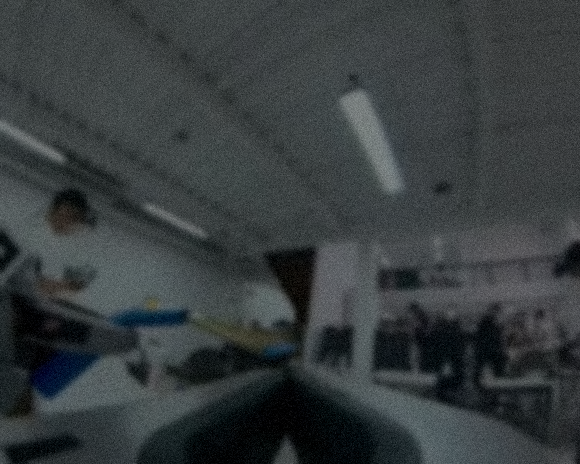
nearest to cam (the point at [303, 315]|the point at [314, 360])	The point at [314, 360]
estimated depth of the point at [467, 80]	1.47m
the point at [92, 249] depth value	3.72m
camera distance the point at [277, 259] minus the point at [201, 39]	3.65m
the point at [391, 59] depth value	1.51m
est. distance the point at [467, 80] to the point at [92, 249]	5.85m
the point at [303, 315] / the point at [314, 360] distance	2.21m
